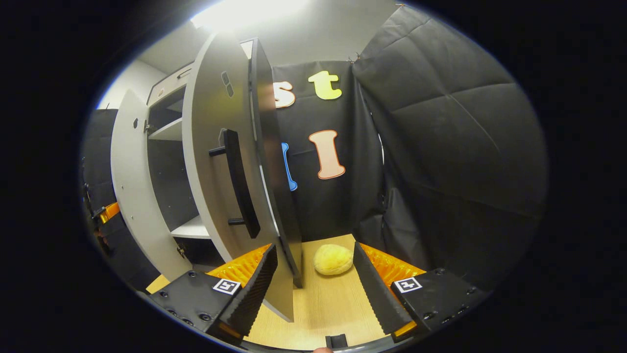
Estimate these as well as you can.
deeper of the point at (x=420, y=257) and the point at (x=297, y=117) = The point at (x=297, y=117)
the point at (x=415, y=258) or the point at (x=358, y=171) in front = The point at (x=415, y=258)
the point at (x=359, y=73) distance from lens = 753 millimeters
the point at (x=344, y=156) z-depth = 928 millimeters
the point at (x=332, y=187) z-depth = 943 millimeters
dist the point at (x=297, y=117) to the point at (x=359, y=73) = 528 millimeters
